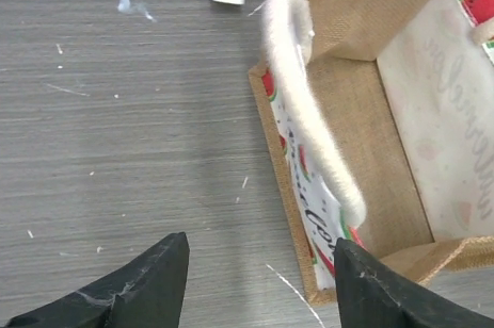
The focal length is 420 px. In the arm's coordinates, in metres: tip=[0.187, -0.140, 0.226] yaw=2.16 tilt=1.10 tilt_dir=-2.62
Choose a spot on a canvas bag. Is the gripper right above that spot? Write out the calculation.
Canvas bag: pixel (404, 154)
Going straight down, the gripper lands at: (224, 271)
Gap right in the image ≈ 0.168 m
Gap up in the image ≈ 0.113 m
Image right, in the arm's axes = (cos(yaw), sin(yaw)) = (cos(2.16), sin(2.16)) = (-0.556, 0.831)
Image up, in the arm's axes = (-sin(yaw), cos(yaw)) = (-0.831, -0.556)
Move = gap right × image right + gap up × image up = 0.168 × (-0.556, 0.831) + 0.113 × (-0.831, -0.556) = (-0.187, 0.077) m
Goal = tip + move = (0.187, -0.140) + (-0.187, 0.077) = (0.000, -0.063) m
Length of the move = √((-0.187)² + 0.077²) = 0.202 m
Lined up (within 0.02 m)? 0.202 ≥ 0.02, so no
